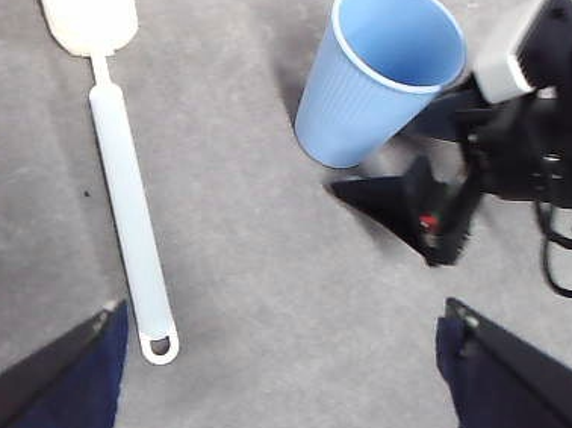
Q: fingertips to the cup brush at [115, 156] under 0.49 metres?
A) No
B) Yes
A: B) Yes
